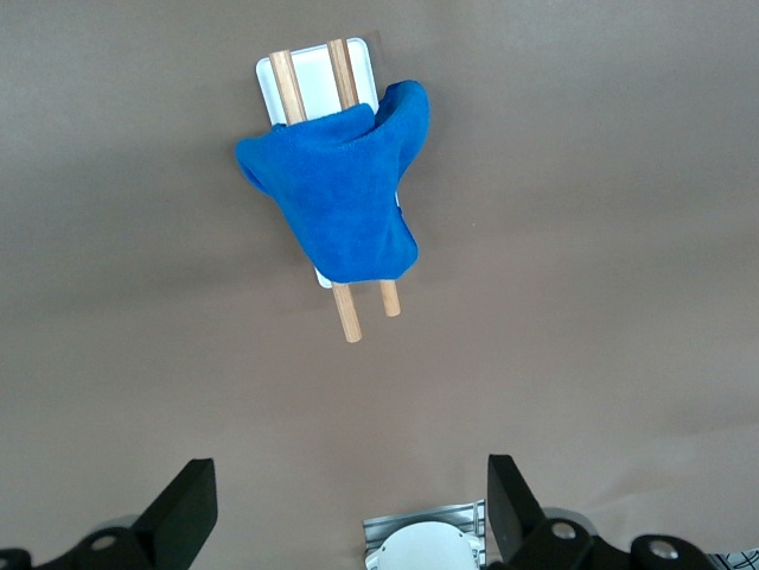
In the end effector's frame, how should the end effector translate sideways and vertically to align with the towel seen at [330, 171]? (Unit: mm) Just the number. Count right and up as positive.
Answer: [-28, 133]
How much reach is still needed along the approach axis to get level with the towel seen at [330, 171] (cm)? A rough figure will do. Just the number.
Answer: 18
